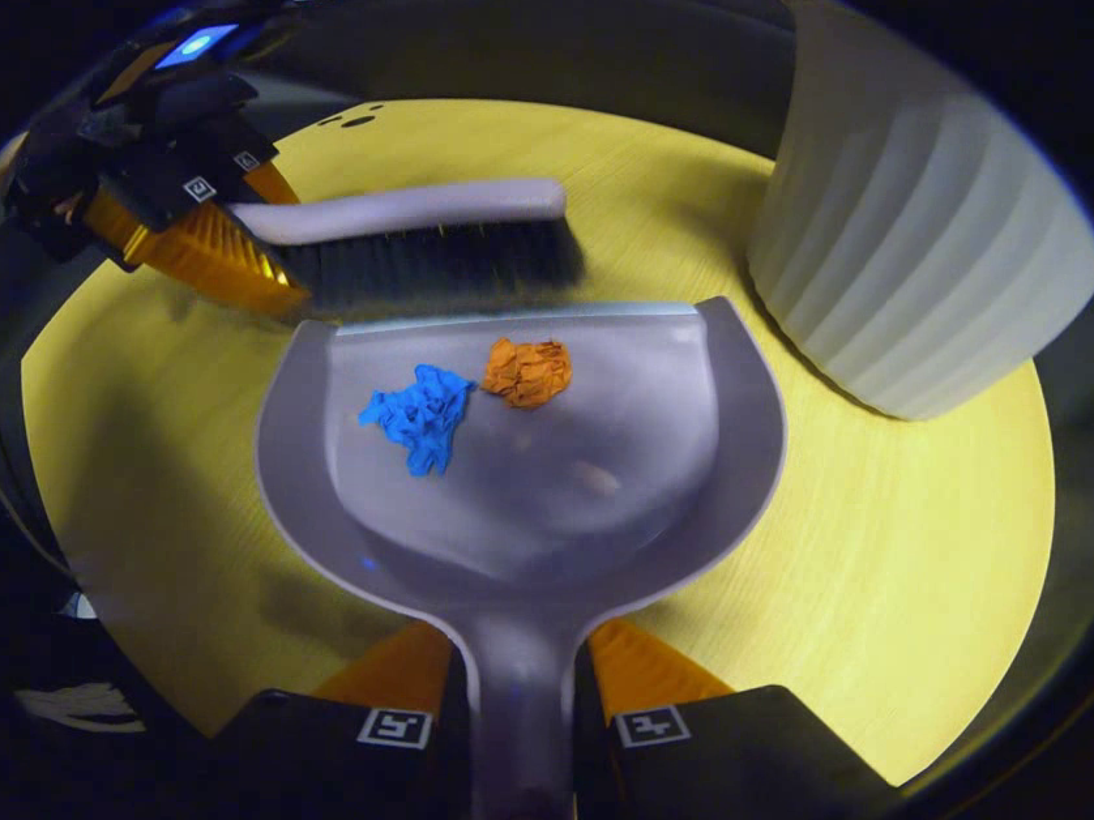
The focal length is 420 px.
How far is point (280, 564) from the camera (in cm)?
14.9
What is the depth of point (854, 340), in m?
0.128
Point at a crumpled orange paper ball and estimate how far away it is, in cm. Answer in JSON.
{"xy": [526, 371], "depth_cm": 17.0}
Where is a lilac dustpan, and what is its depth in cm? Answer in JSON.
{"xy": [538, 520], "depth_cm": 15.2}
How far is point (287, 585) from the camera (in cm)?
14.5
